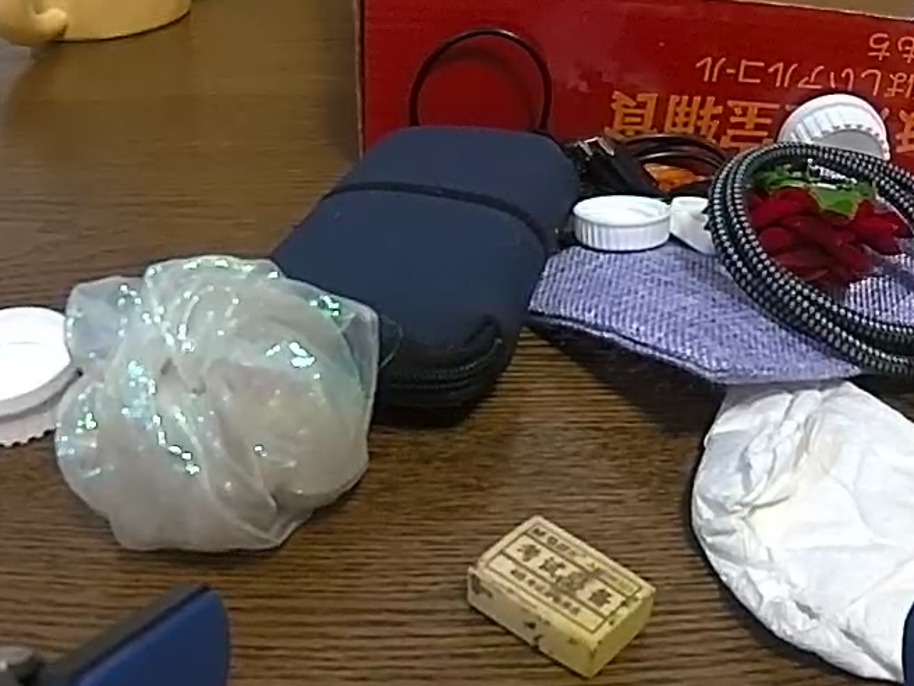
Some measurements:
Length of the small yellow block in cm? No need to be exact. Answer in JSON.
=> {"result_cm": 3}
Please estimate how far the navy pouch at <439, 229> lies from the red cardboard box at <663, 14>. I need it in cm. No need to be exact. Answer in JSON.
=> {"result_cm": 13}
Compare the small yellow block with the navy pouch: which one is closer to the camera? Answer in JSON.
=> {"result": "small yellow block"}
